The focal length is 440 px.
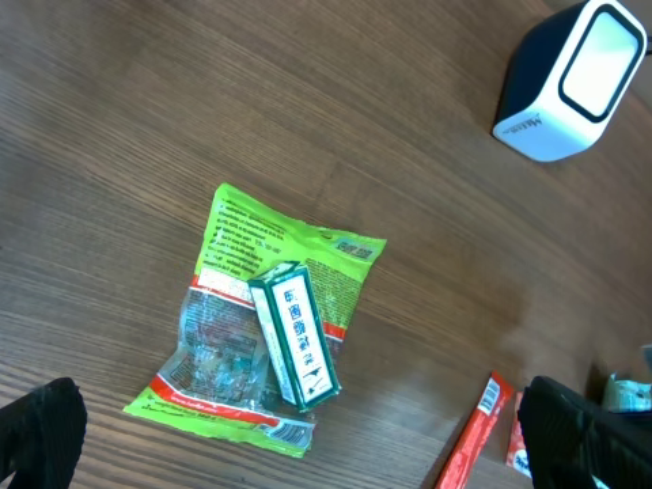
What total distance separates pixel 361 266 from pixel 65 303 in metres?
0.207

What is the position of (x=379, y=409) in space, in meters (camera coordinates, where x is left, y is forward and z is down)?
(-0.045, 0.375, 0.140)

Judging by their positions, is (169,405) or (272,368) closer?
(169,405)

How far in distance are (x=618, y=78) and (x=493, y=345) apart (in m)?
0.269

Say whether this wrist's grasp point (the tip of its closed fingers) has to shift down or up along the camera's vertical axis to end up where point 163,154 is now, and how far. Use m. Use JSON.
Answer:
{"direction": "up", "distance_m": 0.095}

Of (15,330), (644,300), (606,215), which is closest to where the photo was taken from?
(15,330)

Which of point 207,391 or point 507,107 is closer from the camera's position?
point 207,391

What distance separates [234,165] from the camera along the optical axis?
0.318 metres

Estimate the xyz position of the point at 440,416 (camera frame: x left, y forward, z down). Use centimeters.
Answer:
(-10.4, 40.7, 15.7)

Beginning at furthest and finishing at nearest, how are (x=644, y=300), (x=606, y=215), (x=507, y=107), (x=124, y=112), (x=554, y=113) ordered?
(x=644, y=300) > (x=606, y=215) > (x=507, y=107) > (x=554, y=113) > (x=124, y=112)

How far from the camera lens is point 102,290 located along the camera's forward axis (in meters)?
0.276

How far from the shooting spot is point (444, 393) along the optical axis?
409 millimetres

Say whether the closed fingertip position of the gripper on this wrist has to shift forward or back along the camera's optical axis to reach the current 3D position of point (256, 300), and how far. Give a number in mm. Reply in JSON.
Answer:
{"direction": "forward", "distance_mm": 192}

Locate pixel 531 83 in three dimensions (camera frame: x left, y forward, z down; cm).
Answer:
(-18.2, 39.7, -14.3)

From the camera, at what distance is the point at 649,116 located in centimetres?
56.7

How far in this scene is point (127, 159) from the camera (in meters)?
0.283

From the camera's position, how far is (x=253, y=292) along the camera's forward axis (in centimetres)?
28.8

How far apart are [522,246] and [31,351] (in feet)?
1.420

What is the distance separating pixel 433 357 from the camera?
404mm

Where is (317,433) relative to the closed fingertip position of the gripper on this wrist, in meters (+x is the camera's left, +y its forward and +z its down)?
(0.002, 0.253, 0.116)

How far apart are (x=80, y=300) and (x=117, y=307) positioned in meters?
0.022

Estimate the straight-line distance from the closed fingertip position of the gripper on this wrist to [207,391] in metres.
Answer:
0.202

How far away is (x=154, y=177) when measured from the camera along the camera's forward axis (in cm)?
29.2

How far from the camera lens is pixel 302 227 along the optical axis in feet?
1.044

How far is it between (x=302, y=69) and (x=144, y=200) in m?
0.158

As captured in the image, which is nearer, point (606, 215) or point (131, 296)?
point (131, 296)

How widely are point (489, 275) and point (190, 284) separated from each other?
0.938 feet
